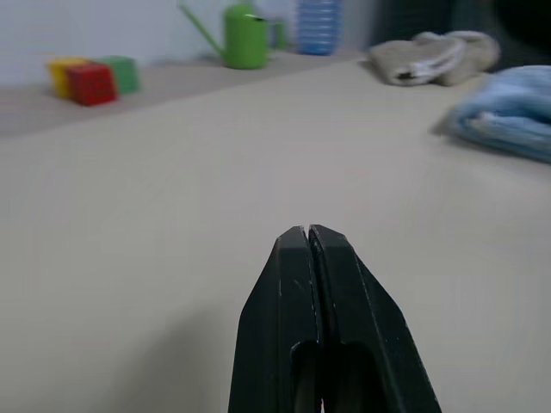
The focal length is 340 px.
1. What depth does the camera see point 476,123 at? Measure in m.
0.298
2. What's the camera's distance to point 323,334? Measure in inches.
2.4
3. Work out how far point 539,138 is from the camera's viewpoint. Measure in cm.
27.8
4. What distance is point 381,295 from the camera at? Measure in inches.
2.7
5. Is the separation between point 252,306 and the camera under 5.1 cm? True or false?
False
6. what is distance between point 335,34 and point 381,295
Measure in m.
0.723
